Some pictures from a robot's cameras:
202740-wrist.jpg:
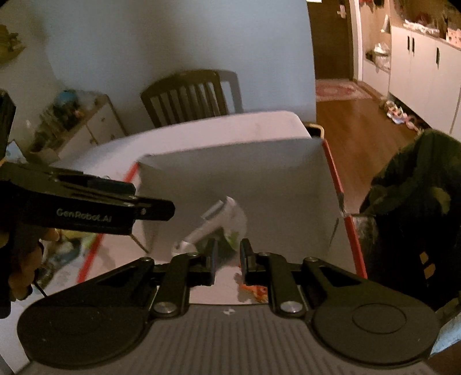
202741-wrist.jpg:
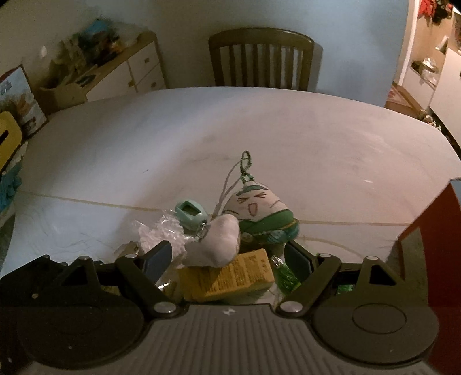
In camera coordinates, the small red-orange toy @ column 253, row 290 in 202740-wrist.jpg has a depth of 241 mm.
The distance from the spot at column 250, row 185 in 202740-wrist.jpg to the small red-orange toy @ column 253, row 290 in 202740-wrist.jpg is 153 mm.
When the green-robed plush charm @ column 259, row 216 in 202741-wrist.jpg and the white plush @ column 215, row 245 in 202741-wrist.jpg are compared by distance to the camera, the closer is the white plush.
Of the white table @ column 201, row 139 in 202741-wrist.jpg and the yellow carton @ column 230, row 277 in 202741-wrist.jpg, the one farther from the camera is the white table.
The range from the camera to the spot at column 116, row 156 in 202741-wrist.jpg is 318 mm.
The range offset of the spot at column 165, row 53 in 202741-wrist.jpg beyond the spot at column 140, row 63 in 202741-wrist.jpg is 149 mm.
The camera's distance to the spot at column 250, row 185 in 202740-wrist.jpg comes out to 323 mm.
